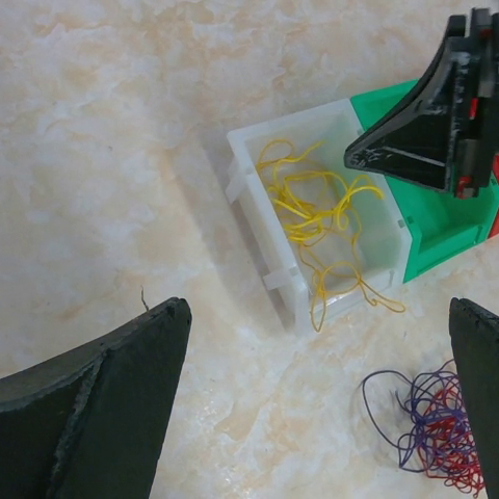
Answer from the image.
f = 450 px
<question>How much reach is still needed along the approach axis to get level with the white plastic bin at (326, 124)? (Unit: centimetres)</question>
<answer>27.2</answer>
